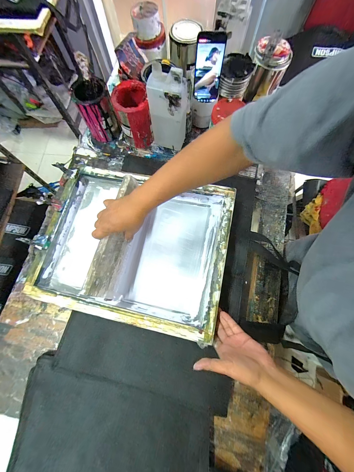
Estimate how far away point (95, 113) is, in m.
0.539
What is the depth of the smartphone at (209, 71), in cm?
51.5
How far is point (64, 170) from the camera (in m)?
0.541
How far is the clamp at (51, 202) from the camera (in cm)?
52.1
